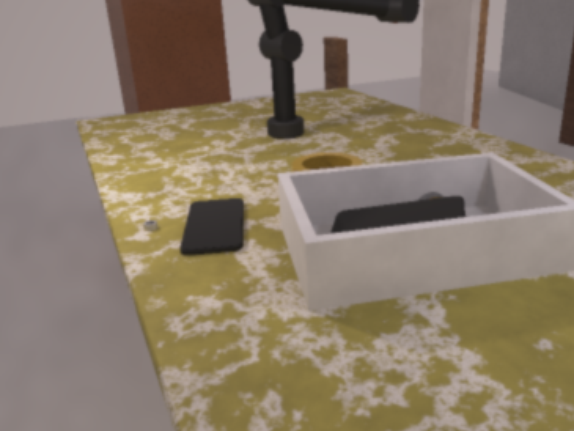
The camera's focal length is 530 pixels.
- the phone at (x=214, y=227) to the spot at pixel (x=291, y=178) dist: 4.7 inches
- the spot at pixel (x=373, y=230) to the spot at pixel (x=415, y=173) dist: 8.3 inches
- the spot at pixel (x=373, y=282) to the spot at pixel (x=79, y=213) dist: 100.0 inches
